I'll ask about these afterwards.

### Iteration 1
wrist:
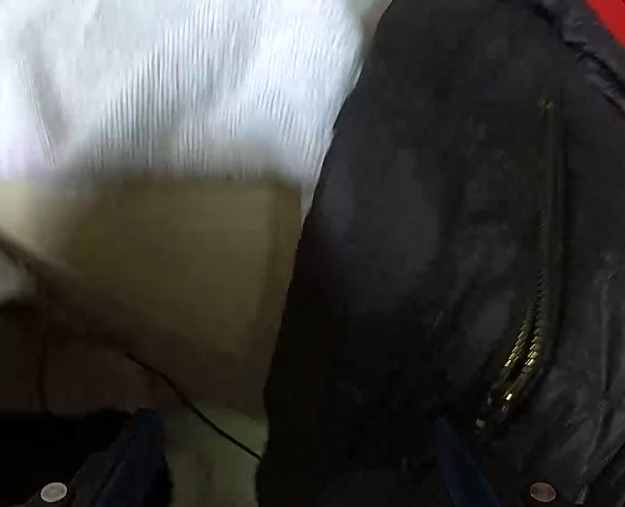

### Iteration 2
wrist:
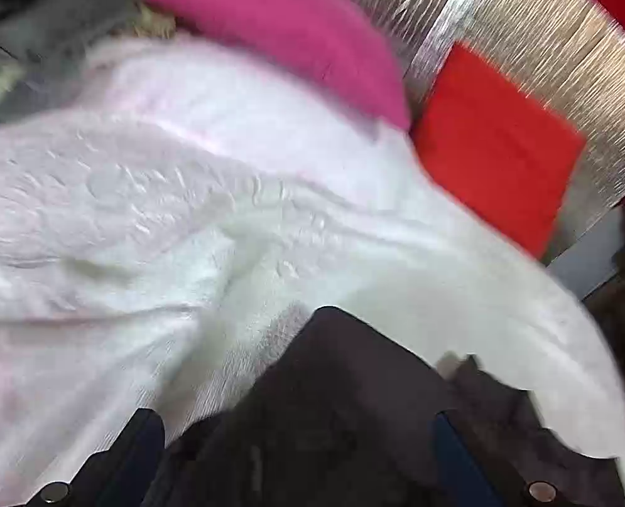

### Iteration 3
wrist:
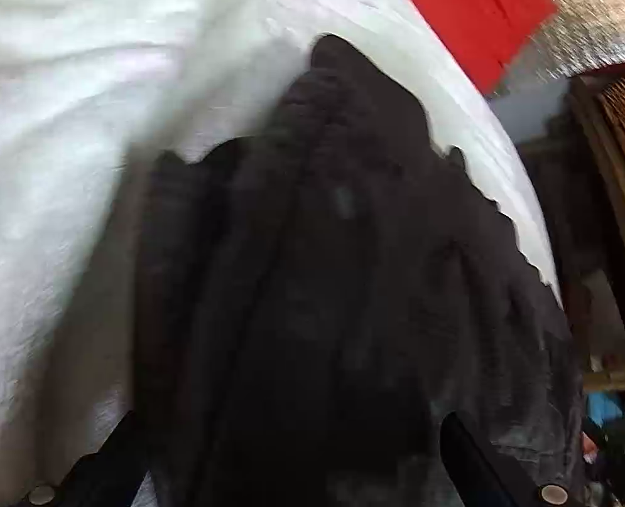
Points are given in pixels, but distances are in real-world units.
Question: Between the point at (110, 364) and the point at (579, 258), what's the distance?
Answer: ~1112 millimeters

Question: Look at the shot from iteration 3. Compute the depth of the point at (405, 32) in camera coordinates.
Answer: ~393 millimeters

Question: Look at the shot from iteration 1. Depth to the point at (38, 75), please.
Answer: ~103 millimeters

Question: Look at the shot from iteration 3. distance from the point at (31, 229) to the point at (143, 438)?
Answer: ~62 millimeters

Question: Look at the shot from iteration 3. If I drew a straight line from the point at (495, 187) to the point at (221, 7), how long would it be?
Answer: ~377 millimeters

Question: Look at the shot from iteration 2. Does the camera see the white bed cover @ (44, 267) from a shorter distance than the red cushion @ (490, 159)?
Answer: yes

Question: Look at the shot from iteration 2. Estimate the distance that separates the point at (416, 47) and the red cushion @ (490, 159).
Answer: ~307 millimeters

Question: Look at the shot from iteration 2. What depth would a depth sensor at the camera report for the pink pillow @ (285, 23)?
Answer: ~399 millimeters

